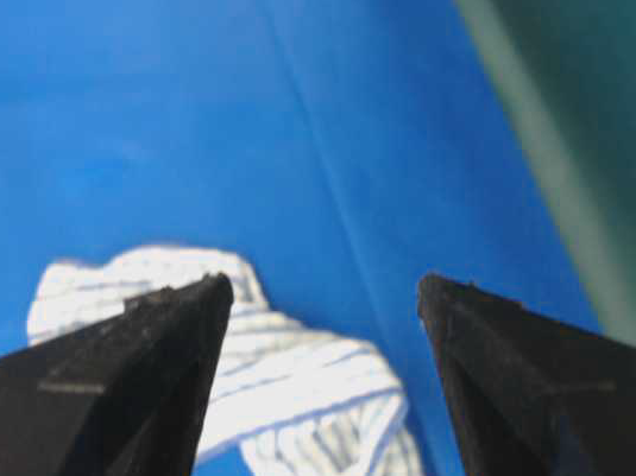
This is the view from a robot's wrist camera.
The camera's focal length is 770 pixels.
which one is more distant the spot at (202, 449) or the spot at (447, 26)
the spot at (447, 26)

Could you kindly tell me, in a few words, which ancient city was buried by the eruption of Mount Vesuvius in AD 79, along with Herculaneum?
Pompeii

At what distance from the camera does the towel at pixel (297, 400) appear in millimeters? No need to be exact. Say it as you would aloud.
four hundred fifty-nine millimetres

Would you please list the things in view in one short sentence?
I can see a crumpled white striped cloth, a blue fabric surface, a grey-green strip along the right and two dark gripper fingers.

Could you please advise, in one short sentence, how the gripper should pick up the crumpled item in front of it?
Pinch a raised fold of the fabric gently between the fingers and lift it slowly.

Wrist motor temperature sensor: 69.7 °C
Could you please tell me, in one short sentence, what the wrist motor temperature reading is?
The wrist motor temperature reads 69.7 °C.

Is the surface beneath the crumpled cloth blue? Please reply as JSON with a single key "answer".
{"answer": "yes"}

